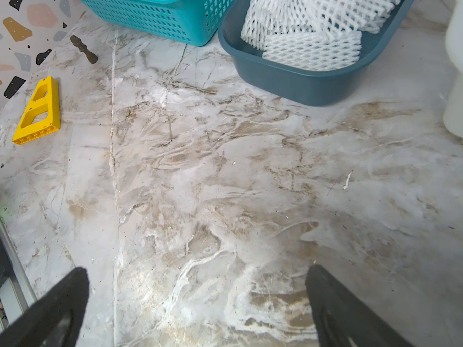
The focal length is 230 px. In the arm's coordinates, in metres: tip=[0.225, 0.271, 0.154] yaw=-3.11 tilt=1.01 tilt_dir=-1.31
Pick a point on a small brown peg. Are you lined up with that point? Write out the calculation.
Small brown peg: at (83, 49)
Where the gripper would land if lowered straight down: (251, 281)
Gap right in the image ≈ -0.261 m
Gap up in the image ≈ 0.347 m
Image right, in the arm's axes = (cos(yaw), sin(yaw)) = (cos(-3.11), sin(-3.11)) = (-1.000, -0.032)
Image up, in the arm's axes = (-sin(yaw), cos(yaw)) = (0.032, -1.000)
Move = gap right × image right + gap up × image up = -0.261 × (-1.000, -0.032) + 0.347 × (0.032, -1.000) = (0.272, -0.339) m
Goal = tip + move = (0.225, 0.271) + (0.272, -0.339) = (0.497, -0.068) m
Distance to move = √(0.272² + (-0.339)²) = 0.435 m
Lined up (within 0.02 m)? 0.435 ≥ 0.02, so no
